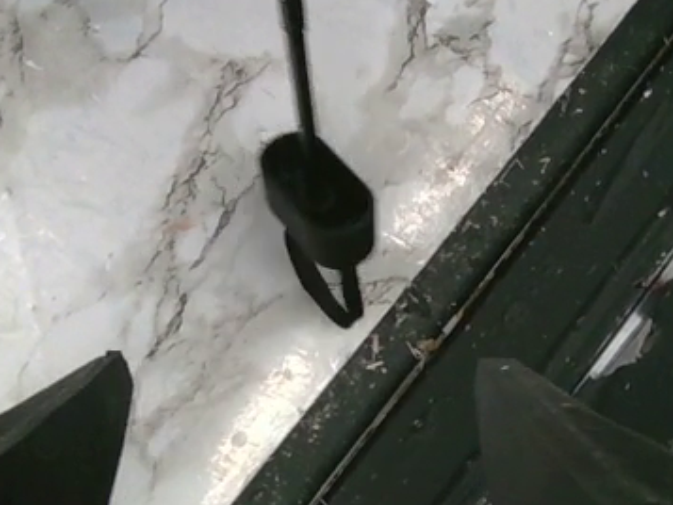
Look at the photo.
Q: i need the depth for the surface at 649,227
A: 34.4 centimeters from the camera.
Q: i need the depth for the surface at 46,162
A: 29.2 centimeters from the camera.
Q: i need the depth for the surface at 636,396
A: 34.3 centimeters from the camera.
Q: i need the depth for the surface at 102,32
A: 29.5 centimeters from the camera.
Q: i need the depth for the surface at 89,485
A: 12.3 centimeters from the camera.
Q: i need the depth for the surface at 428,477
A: 32.7 centimeters from the camera.
